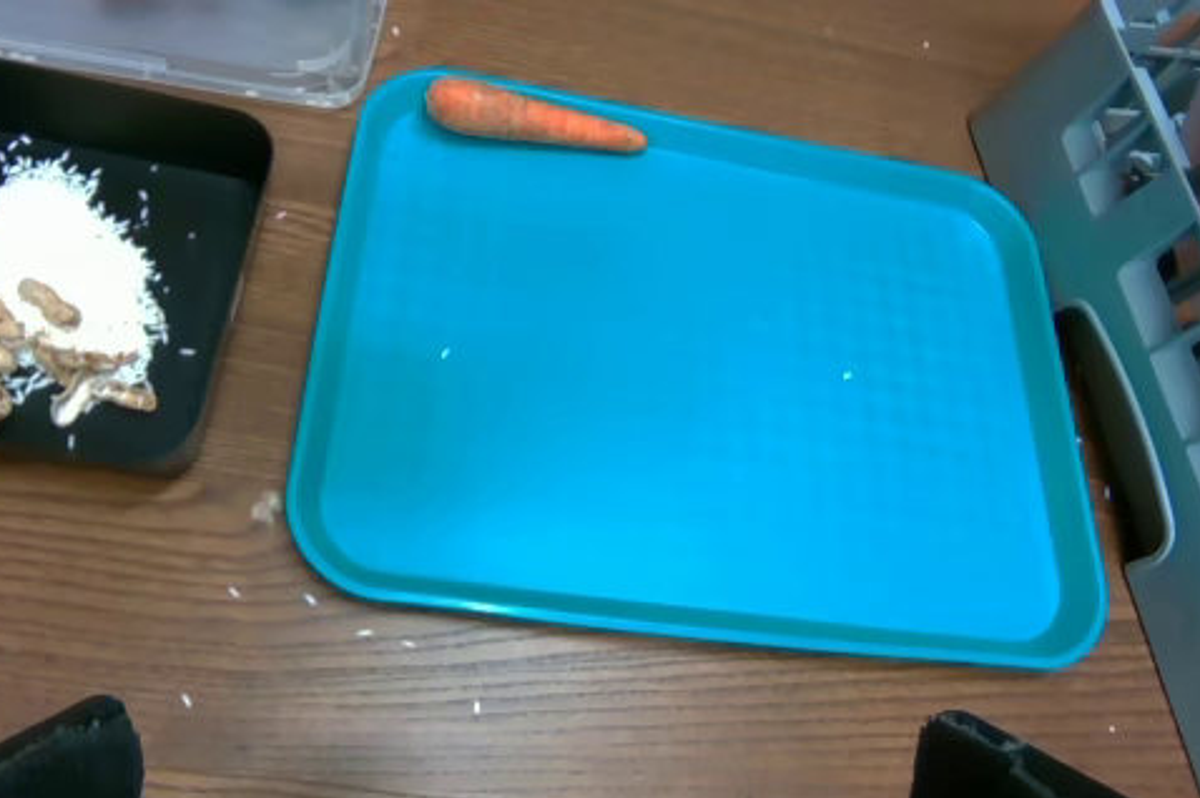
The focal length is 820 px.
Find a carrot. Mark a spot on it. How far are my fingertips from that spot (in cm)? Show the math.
Where the fingertips would meet: pixel (522, 742), depth ≈ 9.5 cm
Carrot: pixel (473, 109), depth ≈ 43.9 cm
Ahead = object depth − fingertip depth = 43.9 − 9.5 = 34.4 cm
Right of the fingertips ≈ -3.0 cm
Down from the fingertips ≈ -22.0 cm
Distance = √(ahead² + right² + down²) = √(34.4² + (-3.0)² + (-22.0)²) = 40.9 cm
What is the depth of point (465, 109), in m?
0.438
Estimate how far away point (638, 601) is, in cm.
38.3
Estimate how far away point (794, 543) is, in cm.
40.9
